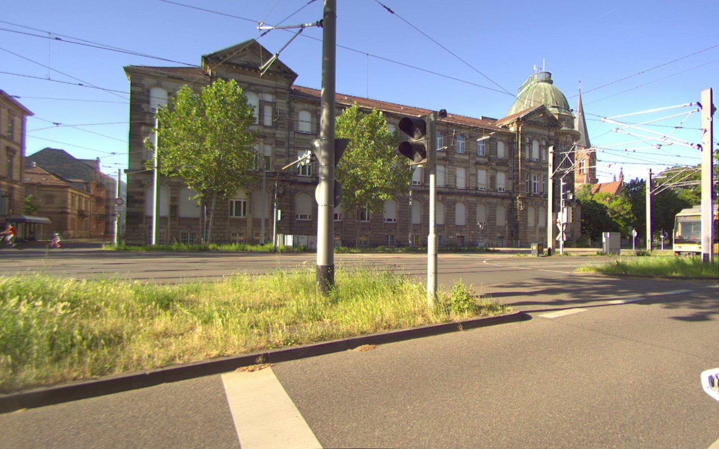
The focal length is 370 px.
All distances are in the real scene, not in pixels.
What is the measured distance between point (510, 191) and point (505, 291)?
154 ft

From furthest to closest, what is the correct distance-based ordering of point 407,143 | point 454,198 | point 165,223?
point 454,198 > point 165,223 > point 407,143

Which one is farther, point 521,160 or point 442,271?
point 521,160

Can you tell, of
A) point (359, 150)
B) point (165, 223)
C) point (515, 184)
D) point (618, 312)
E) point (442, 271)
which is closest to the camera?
point (618, 312)

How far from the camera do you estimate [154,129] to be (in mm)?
27445

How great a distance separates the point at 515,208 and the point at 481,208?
202 inches

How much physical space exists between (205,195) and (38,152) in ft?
223

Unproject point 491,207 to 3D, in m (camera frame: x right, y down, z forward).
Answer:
(17.65, -2.62, 50.33)

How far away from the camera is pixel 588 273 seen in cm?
1279

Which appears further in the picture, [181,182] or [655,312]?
[181,182]

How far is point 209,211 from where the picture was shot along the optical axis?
29057 mm

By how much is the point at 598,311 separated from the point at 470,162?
44315 mm

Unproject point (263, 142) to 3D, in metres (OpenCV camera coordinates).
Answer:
(-9.94, -8.20, 37.09)

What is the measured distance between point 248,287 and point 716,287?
12274 mm

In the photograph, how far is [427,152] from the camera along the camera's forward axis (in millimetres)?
6146

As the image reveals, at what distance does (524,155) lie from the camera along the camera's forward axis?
52.8 metres

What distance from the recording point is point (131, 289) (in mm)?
6136

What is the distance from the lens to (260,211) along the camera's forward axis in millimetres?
30643

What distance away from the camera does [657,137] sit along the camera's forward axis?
59.4ft

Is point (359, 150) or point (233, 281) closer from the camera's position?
point (233, 281)

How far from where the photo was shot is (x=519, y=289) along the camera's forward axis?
905cm

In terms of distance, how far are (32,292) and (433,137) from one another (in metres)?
6.27

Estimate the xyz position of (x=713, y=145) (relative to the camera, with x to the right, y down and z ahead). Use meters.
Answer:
(17.73, -3.98, 18.60)
